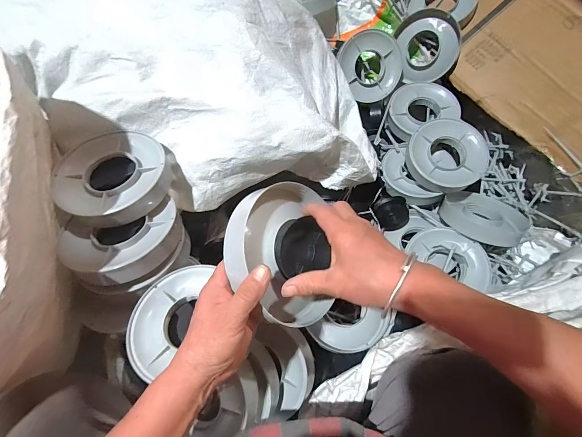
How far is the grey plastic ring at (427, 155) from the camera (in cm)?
64.2
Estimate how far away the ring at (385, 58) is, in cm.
72.1
